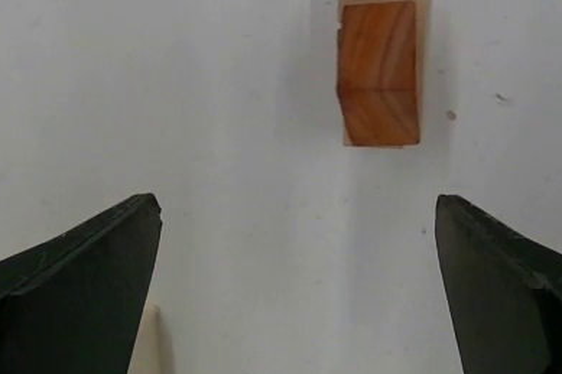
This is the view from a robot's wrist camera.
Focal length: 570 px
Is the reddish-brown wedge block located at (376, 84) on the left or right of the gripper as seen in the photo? right
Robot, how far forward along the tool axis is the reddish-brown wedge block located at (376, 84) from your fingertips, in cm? 7.7
